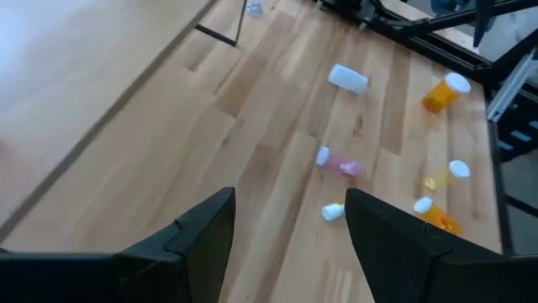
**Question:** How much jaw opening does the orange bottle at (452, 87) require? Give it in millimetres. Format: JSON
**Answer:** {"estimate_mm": 41}

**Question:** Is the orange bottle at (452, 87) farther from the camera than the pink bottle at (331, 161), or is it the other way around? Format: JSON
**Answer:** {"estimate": "orange bottle"}

